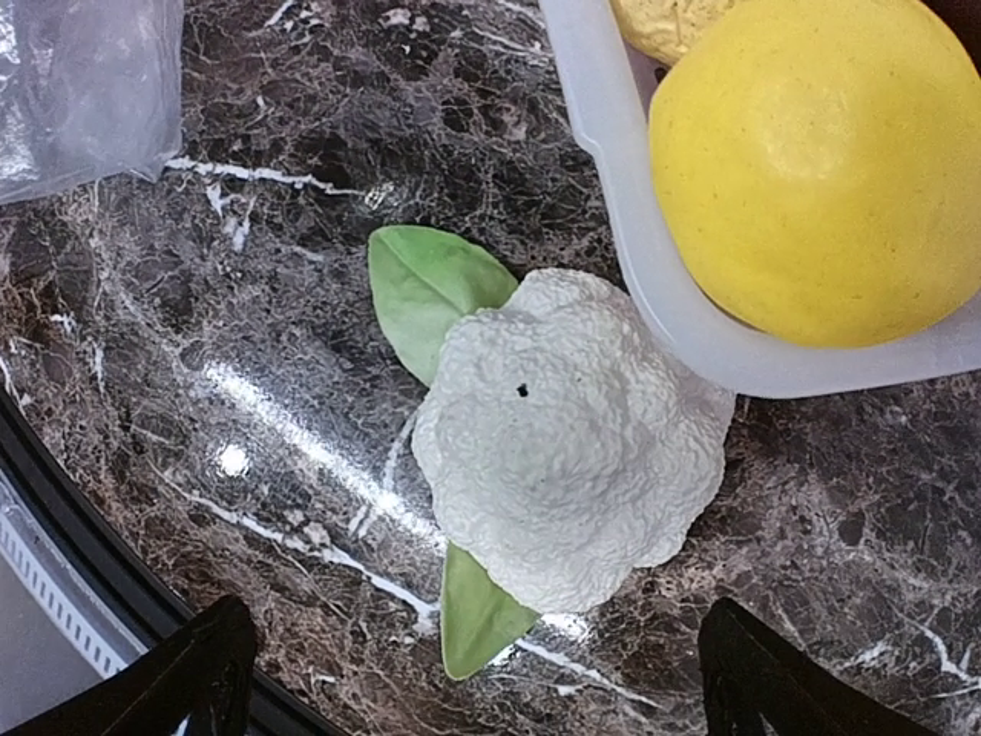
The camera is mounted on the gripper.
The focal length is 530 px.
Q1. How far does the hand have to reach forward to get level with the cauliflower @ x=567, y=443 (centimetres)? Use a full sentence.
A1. Looking down the gripper's axis, the fingertips are behind the cauliflower @ x=567, y=443 by 5 centimetres.

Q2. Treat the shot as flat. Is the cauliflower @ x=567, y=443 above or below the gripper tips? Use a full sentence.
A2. The cauliflower @ x=567, y=443 appears above the gripper tips in the shot.

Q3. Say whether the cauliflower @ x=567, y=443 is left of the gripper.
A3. no

